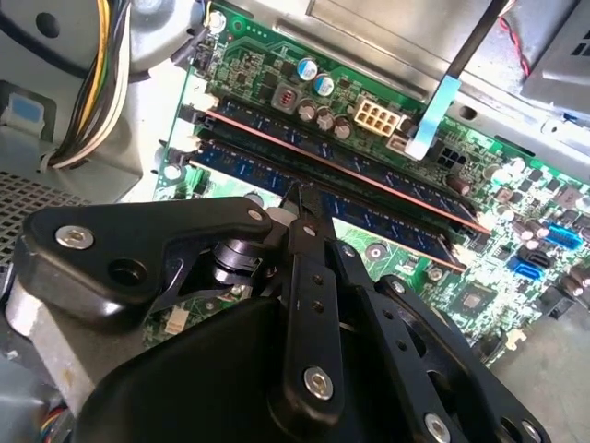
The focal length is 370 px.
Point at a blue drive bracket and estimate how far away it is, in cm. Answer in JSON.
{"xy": [449, 87], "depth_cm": 15.4}
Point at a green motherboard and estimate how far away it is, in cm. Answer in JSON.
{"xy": [244, 64], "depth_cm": 16.1}
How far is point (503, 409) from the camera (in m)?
0.081
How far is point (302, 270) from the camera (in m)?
0.094
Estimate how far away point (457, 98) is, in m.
0.177
